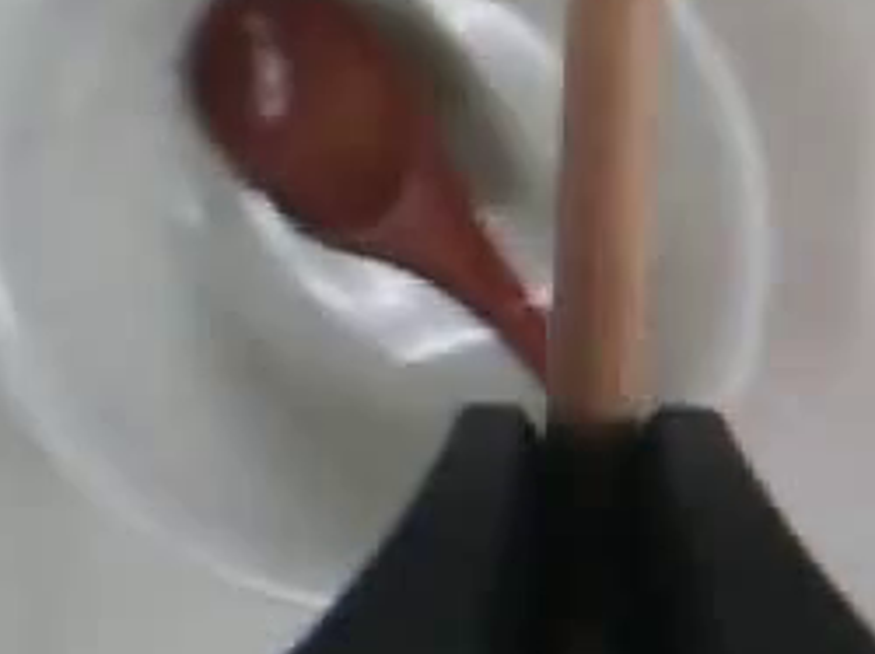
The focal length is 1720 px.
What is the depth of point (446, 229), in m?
0.278
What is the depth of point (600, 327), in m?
0.120
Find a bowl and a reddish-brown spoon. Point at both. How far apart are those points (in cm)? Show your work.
Bowl: pixel (246, 382), depth: about 30.6 cm
Reddish-brown spoon: pixel (309, 99), depth: about 28.6 cm
Offset across the image: about 5.2 cm
Depth offset = 30.6 - 28.6 = 2.0 cm
Distance = sqrt(offset across the image^2 + depth offset^2) = sqrt(5.2^2 + 2.0^2) = 5.6 cm
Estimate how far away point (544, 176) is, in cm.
30.2
